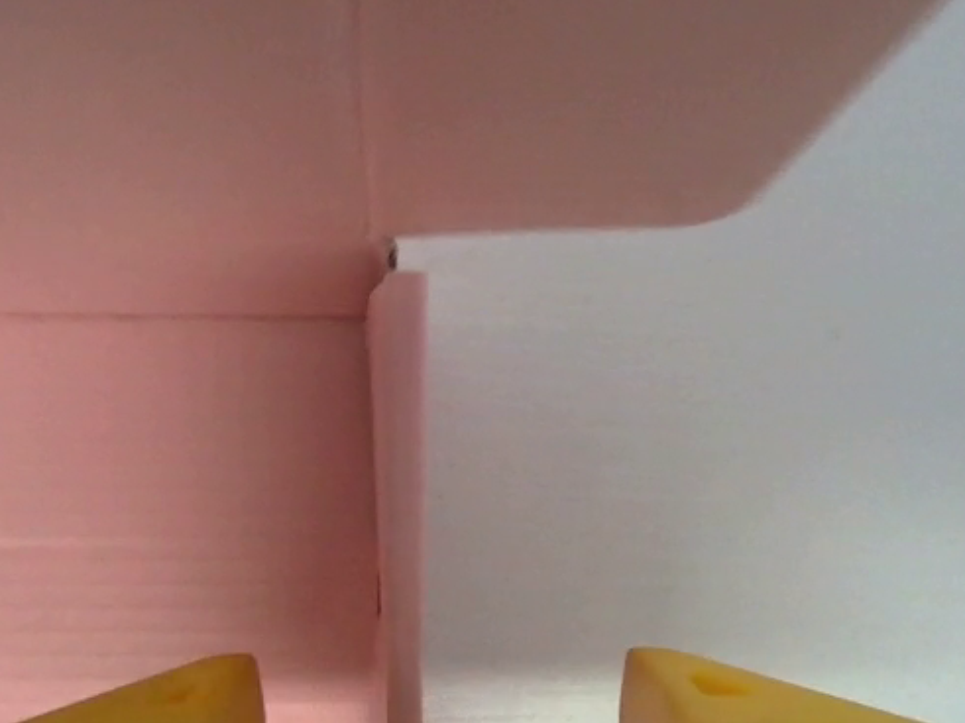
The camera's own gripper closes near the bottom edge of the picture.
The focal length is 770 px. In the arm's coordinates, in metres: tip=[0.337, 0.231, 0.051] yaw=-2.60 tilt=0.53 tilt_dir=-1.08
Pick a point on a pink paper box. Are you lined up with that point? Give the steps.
Pink paper box: at (107, 513)
Where the gripper would land: (434, 635)
Gap right in the picture: about -0.051 m
Gap up in the picture: about 0.019 m
Picture right, in the arm's axes = (cos(yaw), sin(yaw)) = (cos(-2.60), sin(-2.60)) = (-0.857, -0.516)
Picture up, in the arm's axes = (-sin(yaw), cos(yaw)) = (0.516, -0.857)
Move = gap right * picture right + gap up * picture up = -0.051 * (-0.857, -0.516) + 0.019 * (0.516, -0.857) = (0.054, 0.010) m
Goal = tip + move = (0.337, 0.231) + (0.054, 0.010) = (0.391, 0.241) m
Distance to move = sqrt(0.054^2 + 0.010^2) = 0.055 m
Lined up (within 0.02 m)? 0.055 >= 0.02, so no
